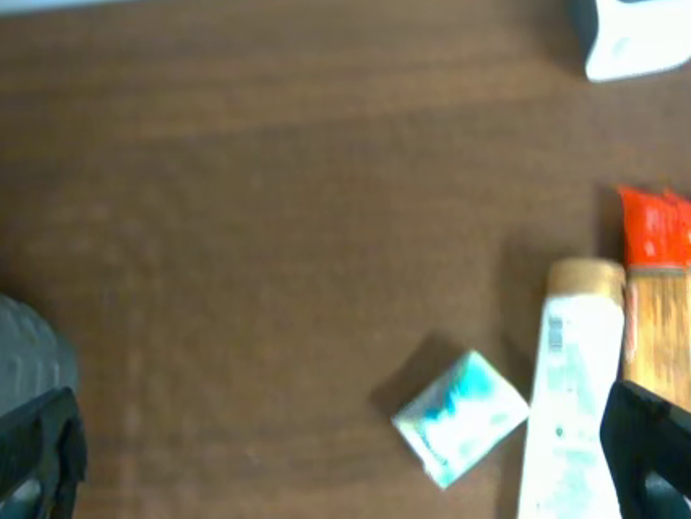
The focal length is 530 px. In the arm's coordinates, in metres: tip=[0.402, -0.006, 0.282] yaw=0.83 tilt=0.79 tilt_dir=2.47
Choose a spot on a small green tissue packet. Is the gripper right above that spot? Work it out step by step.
Small green tissue packet: at (469, 410)
Spot straight below the gripper: (374, 409)
Gap right in the picture ≈ 0.062 m
Gap up in the picture ≈ -0.001 m
Picture right, in the arm's axes = (cos(yaw), sin(yaw)) = (cos(0.83), sin(0.83)) = (0.675, 0.738)
Picture up, in the arm's axes = (-sin(yaw), cos(yaw)) = (-0.738, 0.675)
Move = gap right × picture right + gap up × picture up = 0.062 × (0.675, 0.738) + (-0.001) × (-0.738, 0.675) = (0.043, 0.045) m
Goal = tip + move = (0.402, -0.006) + (0.043, 0.045) = (0.445, 0.039) m
Distance to move = √(0.043² + 0.045²) = 0.062 m
Lined up (within 0.02 m)? 0.062 ≥ 0.02, so no
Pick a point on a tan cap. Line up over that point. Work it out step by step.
Tan cap: at (581, 275)
Spot straight below the gripper: (374, 409)
Gap right in the picture ≈ 0.139 m
Gap up in the picture ≈ 0.085 m
Picture right, in the arm's axes = (cos(yaw), sin(yaw)) = (cos(0.83), sin(0.83)) = (0.675, 0.738)
Picture up, in the arm's axes = (-sin(yaw), cos(yaw)) = (-0.738, 0.675)
Move = gap right × picture right + gap up × picture up = 0.139 × (0.675, 0.738) + 0.085 × (-0.738, 0.675) = (0.031, 0.160) m
Goal = tip + move = (0.402, -0.006) + (0.031, 0.160) = (0.433, 0.154) m
Distance to move = √(0.031² + 0.160²) = 0.163 m
Lined up to begin with (within 0.02 m)? 0.163 ≥ 0.02, so no
